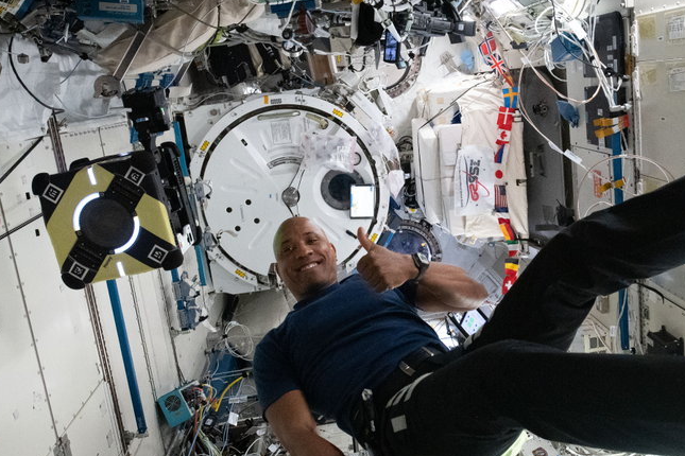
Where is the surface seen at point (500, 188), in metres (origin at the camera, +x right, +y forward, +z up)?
(1.53, 6.18, 0.38)

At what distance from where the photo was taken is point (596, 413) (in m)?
1.61

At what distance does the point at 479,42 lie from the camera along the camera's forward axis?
21.4ft

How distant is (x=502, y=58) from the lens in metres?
6.19

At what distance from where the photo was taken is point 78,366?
3.55 m

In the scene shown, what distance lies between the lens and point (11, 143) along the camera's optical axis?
3.11m

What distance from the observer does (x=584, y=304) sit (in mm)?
2137

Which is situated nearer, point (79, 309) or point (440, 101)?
point (79, 309)

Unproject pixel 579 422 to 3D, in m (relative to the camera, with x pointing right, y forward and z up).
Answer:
(0.62, 1.65, -0.51)

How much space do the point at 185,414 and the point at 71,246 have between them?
9.13 ft

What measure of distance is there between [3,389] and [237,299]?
15.6ft

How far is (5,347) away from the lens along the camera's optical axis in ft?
9.26

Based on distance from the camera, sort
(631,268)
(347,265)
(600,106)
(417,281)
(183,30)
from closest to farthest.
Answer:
(631,268) < (417,281) < (183,30) < (600,106) < (347,265)

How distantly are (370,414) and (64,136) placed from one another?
2.41 metres

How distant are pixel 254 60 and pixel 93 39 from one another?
252cm

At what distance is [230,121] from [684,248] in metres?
4.51

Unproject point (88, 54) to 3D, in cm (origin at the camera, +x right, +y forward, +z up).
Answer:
(-136, 367, 94)

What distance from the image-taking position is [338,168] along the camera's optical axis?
5.80 m

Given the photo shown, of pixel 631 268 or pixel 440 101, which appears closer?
pixel 631 268

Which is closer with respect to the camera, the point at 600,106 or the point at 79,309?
the point at 79,309

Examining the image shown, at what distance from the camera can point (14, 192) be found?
3128mm

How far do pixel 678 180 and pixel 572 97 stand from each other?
3.25m

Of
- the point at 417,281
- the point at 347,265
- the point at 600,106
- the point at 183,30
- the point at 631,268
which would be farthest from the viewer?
the point at 347,265
